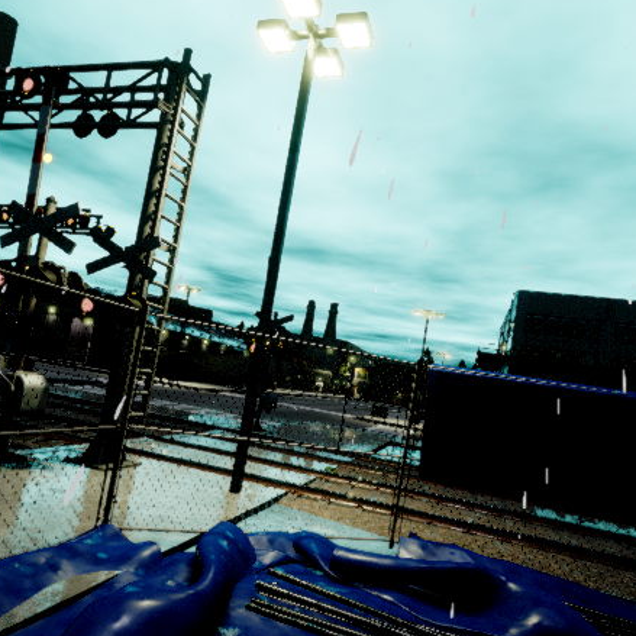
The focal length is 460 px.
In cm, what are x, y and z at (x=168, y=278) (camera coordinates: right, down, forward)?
(-332, -82, 1053)

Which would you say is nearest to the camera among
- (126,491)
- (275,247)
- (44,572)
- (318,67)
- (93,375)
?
(44,572)

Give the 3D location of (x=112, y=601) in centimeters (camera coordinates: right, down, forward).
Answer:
(-170, 237, 373)

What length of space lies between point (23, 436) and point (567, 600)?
40.6ft

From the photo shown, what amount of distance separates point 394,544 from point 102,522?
187 inches

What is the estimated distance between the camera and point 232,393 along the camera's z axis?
160 ft

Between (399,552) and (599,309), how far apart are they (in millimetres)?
46430

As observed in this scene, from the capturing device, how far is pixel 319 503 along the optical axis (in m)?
9.38

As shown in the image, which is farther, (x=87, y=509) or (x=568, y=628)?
(x=87, y=509)

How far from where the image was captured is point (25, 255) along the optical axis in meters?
9.30

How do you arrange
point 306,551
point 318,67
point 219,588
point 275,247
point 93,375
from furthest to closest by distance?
point 93,375 → point 318,67 → point 275,247 → point 306,551 → point 219,588

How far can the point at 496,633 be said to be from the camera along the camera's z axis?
15.2 feet

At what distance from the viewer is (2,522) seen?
594cm

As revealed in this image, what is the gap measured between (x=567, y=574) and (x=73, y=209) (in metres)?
11.0

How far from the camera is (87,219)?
22308 mm

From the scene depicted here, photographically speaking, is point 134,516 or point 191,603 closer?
point 191,603

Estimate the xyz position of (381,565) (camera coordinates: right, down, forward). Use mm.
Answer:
(790, 3074, 5489)

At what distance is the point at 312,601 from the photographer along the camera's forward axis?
4724 millimetres

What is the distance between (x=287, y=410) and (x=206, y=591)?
108 feet

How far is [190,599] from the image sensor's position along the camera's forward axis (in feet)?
13.0

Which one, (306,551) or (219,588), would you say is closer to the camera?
(219,588)

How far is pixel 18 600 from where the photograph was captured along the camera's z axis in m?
4.17

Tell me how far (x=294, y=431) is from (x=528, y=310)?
34.4 m
